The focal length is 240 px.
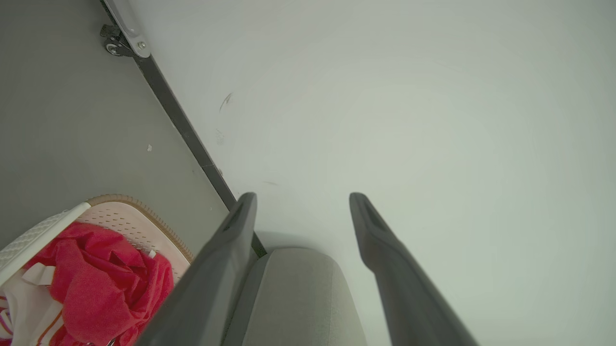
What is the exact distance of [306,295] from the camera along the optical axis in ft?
2.115

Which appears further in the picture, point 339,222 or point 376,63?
point 339,222

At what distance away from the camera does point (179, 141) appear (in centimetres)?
64.3

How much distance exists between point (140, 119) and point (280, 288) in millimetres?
573

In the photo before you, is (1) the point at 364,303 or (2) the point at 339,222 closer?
(2) the point at 339,222

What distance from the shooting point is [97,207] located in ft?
1.101

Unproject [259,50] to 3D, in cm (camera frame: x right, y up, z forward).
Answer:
(-10.5, 25.1, 50.3)

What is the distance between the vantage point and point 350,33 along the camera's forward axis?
1.520 ft

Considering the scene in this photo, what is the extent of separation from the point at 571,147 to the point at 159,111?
0.987 meters

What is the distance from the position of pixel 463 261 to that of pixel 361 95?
2.121 feet

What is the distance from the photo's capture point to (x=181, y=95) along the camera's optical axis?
586 millimetres

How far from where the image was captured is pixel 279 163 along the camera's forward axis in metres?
0.663

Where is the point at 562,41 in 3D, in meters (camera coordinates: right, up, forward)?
(0.474, 0.236, 0.408)

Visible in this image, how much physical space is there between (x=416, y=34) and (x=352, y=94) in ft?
0.543

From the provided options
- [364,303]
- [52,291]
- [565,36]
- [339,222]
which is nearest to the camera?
[52,291]

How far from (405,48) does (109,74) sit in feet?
2.023

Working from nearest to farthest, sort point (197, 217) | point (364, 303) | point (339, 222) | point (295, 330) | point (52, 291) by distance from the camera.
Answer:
point (52, 291)
point (295, 330)
point (197, 217)
point (339, 222)
point (364, 303)

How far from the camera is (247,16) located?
0.468 meters

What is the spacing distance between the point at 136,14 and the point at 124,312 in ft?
1.875

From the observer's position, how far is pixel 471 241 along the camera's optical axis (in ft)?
2.309

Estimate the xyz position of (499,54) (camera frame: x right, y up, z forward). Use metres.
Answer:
(0.371, 0.219, 0.441)

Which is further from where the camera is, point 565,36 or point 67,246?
point 565,36

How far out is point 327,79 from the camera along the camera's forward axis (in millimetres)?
518
